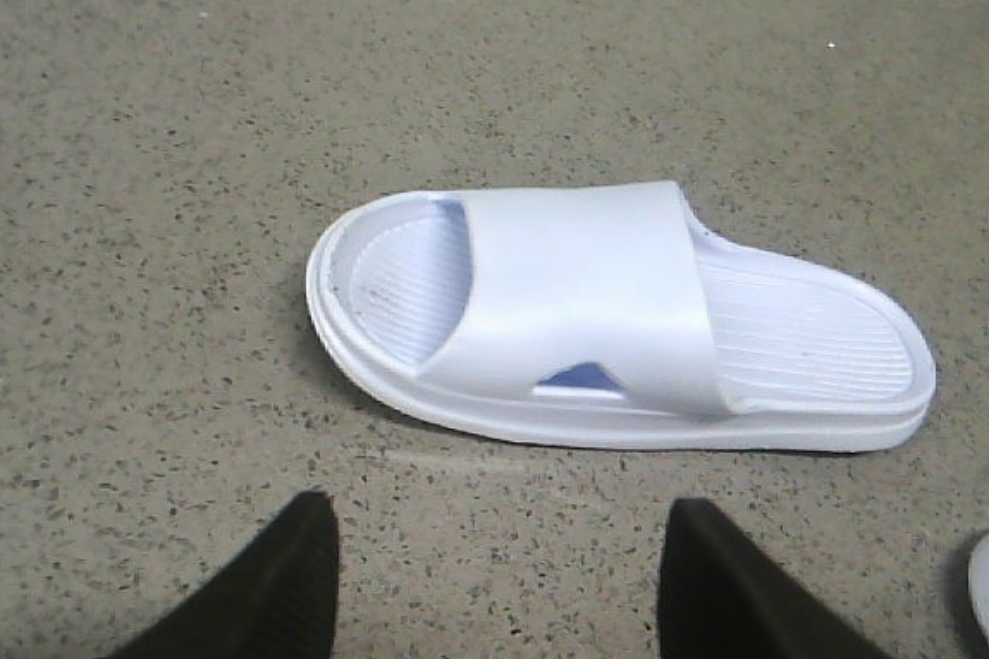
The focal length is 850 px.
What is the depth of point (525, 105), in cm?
39.3
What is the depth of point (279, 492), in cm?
24.9
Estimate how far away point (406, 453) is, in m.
0.270
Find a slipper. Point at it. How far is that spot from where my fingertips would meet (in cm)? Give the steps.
Where the fingertips would meet: at (505, 554), depth ≈ 11.6 cm
Slipper: at (585, 317), depth ≈ 26.4 cm
Forward = object depth - fingertip depth = 26.4 - 11.6 = 14.8 cm
Right of the fingertips ≈ 2.4 cm
Down from the fingertips ≈ -3.2 cm
Distance = √(forward² + right² + down²) = √(14.8² + 2.4² + (-3.2)²) = 15.3 cm
